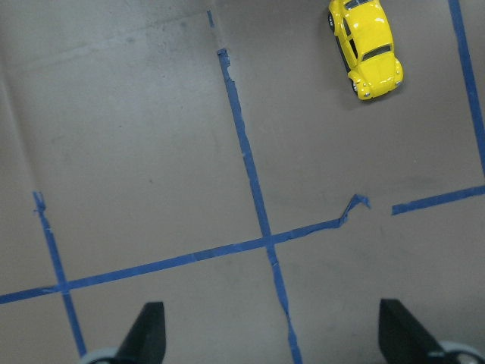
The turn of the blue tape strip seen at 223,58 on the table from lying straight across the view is 76 degrees.
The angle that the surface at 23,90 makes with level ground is 0 degrees.
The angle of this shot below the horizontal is 83 degrees.
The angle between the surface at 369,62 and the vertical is 81 degrees.
